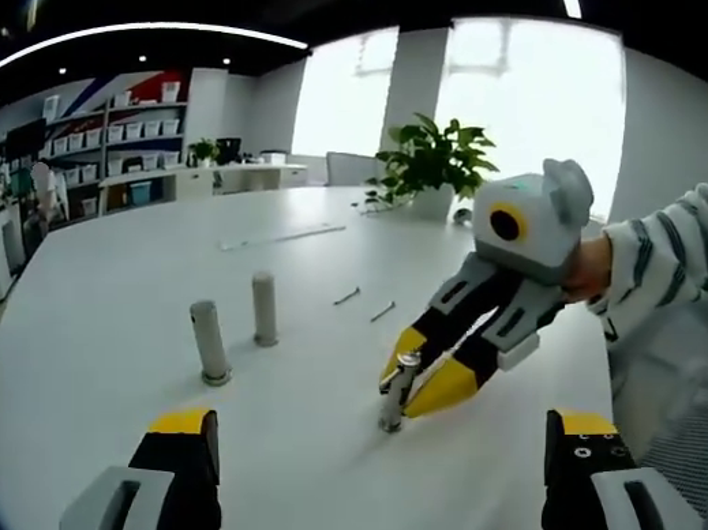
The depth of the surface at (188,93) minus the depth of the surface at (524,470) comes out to three hundred eighty centimetres.
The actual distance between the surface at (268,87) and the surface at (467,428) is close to five hundred eighty-seven centimetres.
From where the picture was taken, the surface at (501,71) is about two hundred centimetres away.
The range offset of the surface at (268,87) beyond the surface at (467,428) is four hundred thirty-nine centimetres.
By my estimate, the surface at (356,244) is fifty-six centimetres from the camera.
